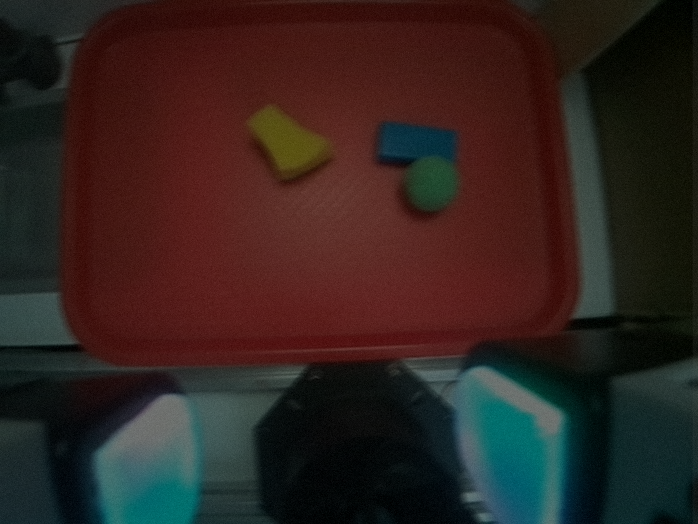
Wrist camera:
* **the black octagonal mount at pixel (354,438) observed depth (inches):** 7.7
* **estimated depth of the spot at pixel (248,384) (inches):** 10.9
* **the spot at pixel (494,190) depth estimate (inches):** 11.5
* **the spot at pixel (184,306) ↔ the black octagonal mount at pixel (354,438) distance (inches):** 6.5
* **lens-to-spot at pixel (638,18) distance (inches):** 8.0
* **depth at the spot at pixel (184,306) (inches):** 11.0
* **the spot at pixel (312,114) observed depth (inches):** 11.5
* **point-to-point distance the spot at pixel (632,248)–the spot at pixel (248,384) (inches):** 12.9
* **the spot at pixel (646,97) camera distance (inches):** 9.7
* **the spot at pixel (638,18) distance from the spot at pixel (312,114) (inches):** 9.4
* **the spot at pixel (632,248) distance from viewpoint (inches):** 10.9
